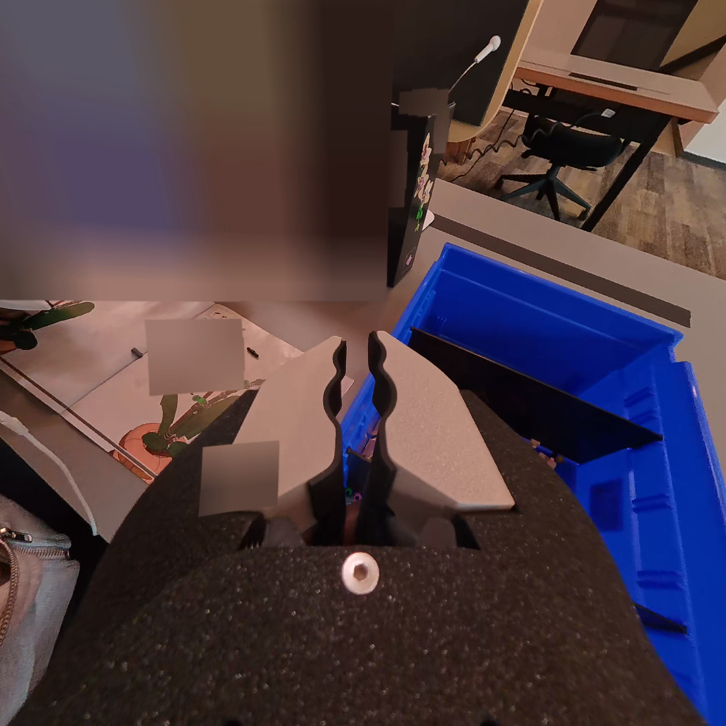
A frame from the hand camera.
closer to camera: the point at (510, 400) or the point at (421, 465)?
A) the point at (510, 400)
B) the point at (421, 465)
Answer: B)
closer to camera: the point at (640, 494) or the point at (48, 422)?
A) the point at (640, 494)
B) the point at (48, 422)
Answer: A)
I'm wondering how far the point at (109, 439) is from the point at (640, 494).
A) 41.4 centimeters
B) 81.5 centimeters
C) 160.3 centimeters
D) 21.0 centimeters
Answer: A)
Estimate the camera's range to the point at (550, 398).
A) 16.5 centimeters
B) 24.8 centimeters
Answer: B)
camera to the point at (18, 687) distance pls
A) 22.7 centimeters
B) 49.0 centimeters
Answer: A)
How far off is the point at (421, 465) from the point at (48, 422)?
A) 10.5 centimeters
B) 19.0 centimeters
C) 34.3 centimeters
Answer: C)
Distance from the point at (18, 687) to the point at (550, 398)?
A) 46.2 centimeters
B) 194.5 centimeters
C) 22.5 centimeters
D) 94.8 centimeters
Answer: A)
